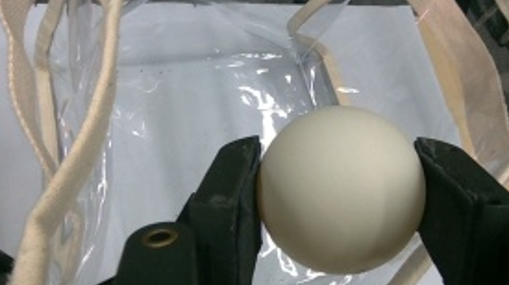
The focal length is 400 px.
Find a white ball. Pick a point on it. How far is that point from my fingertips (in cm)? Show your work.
Where the fingertips would meet: pixel (336, 169), depth ≈ 11.2 cm
White ball: pixel (341, 178), depth ≈ 8.2 cm
Forward = object depth - fingertip depth = 8.2 - 11.2 = -3.0 cm
Right of the fingertips ≈ -0.1 cm
Down from the fingertips ≈ 0.0 cm
Straight-line distance = √(forward² + right² + down²) = √((-3.0)² + (-0.1)² + 0.0²) = 3.0 cm
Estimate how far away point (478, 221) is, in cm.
7.1
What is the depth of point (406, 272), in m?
0.12
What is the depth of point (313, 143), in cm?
8.7
